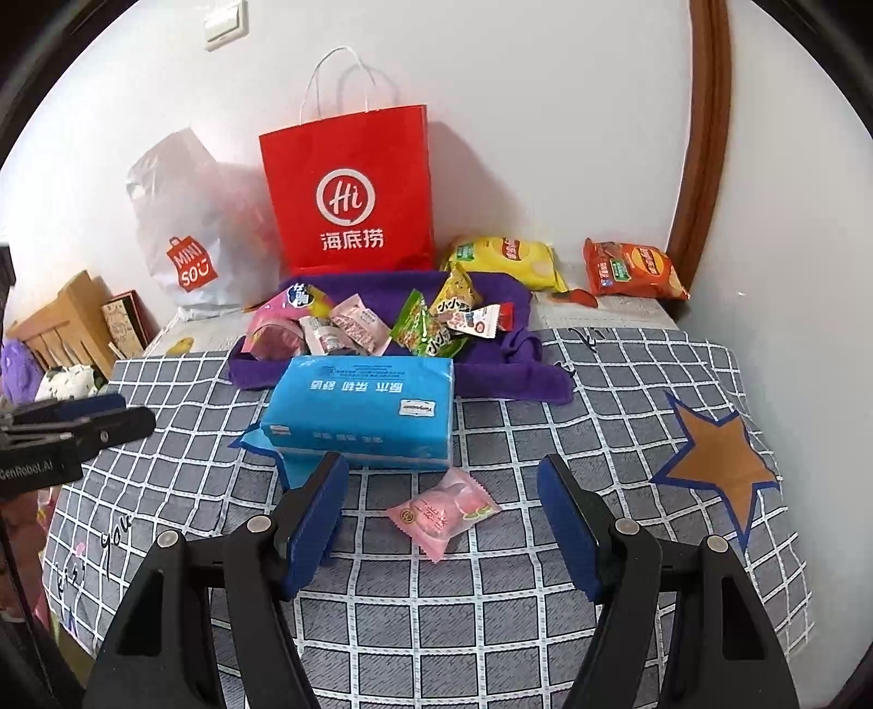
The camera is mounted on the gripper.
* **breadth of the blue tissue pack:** 9.1 cm
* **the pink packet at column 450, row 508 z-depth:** 23.0 cm
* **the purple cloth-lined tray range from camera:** 31.0 cm
